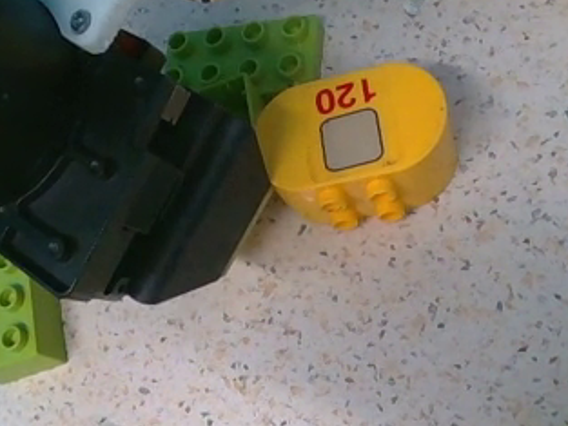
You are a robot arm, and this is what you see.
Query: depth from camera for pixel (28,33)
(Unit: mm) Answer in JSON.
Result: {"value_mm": 164}
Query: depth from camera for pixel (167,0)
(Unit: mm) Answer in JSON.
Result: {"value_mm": 319}
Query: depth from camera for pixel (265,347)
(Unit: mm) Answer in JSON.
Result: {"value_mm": 245}
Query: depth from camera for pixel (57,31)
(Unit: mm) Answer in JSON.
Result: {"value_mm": 174}
